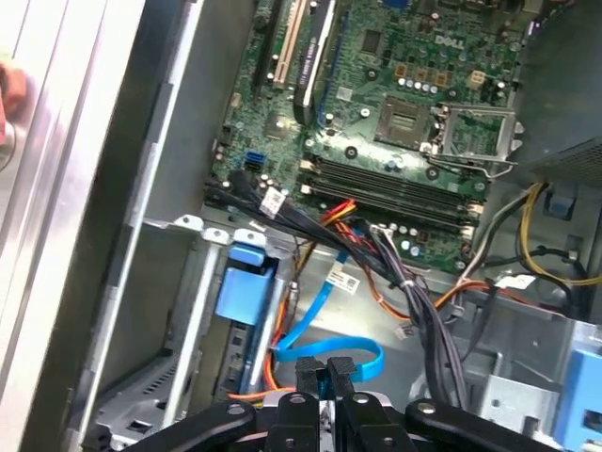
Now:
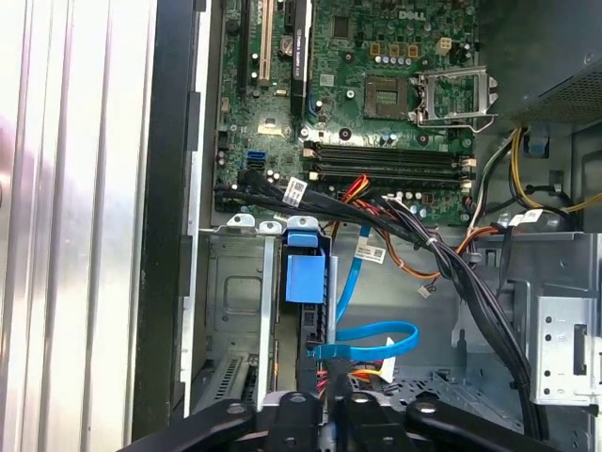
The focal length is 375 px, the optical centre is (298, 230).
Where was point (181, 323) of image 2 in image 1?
[103, 312]
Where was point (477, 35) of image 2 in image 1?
[517, 74]
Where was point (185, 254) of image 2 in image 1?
[123, 244]
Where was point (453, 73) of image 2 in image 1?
[478, 111]
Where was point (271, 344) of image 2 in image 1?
[194, 354]
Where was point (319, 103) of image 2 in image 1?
[329, 115]
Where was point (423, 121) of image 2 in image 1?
[437, 154]
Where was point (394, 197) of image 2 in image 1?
[385, 228]
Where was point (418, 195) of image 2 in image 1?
[413, 231]
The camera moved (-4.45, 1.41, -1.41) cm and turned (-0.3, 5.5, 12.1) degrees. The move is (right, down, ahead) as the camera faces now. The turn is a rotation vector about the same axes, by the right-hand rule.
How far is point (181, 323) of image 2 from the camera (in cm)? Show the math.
Same point in image 1: (103, 312)
Lens distortion: small
With the camera's turn undone = (103, 312) rotated by (0.3, -5.5, -12.1) degrees = (78, 359)
Disparity in x = 78 - 181 = -103 px
Pixels from centre = 78 - 298 = -220 px
Depth = (focal length × move right - pixels from centre × move ahead) / disparity = (375 × (-4.45) - (-220) × (-1.41)) / (-103) = (-1668.75 - 310.2) / (-103) = -1978.95 / (-103) = 19.2 cm
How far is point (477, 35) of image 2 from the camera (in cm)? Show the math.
Same point in image 1: (517, 74)
Lens distortion: small
With the camera's turn undone = (517, 74) rotated by (0.3, -5.5, -12.1) degrees = (437, 42)
Disparity in x = 437 - 477 = -40 px
Pixels from centre = 437 - 298 = 139 px
Depth = (focal length × move right - pixels from centre × move ahead) / disparity = (375 × (-4.45) - 139 × (-1.41)) / (-40) = (-1668.75 - (-195.99)) / (-40) = -1472.76 / (-40) = 36.8 cm
